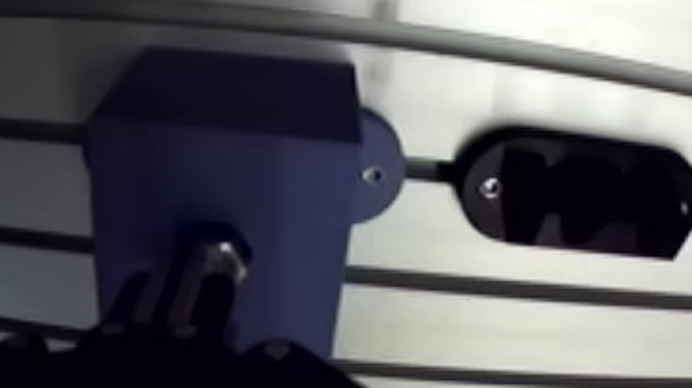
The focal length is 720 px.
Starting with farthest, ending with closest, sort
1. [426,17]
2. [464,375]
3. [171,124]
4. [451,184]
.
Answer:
1. [464,375]
2. [451,184]
3. [426,17]
4. [171,124]

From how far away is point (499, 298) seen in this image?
29.8 centimetres

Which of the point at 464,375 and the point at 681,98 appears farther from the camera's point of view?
the point at 464,375

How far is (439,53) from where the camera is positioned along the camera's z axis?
249 millimetres

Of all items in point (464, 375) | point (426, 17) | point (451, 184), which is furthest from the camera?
point (464, 375)

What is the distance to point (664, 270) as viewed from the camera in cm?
29.3

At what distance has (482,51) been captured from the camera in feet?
0.829

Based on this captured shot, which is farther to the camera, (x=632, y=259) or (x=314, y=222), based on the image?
(x=632, y=259)

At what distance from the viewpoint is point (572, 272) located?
0.293 metres

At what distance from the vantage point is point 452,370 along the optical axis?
1.057 feet

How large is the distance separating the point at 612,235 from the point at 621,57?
65 millimetres

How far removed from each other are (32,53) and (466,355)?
22.0 cm

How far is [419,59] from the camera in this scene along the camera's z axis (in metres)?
0.249

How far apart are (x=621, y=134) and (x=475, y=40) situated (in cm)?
6.9

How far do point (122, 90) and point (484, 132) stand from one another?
0.428ft

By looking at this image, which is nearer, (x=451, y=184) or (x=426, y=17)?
(x=426, y=17)

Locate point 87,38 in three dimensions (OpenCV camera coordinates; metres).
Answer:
(-0.092, -0.056, 0.242)

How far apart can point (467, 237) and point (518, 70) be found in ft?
0.231

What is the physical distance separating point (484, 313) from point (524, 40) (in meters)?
0.119

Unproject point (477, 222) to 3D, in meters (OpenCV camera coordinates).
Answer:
(0.049, 0.010, 0.269)

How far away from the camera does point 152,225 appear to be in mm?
199

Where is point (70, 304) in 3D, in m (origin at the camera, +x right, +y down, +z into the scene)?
(-0.121, 0.048, 0.298)

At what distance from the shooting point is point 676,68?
25.5 cm
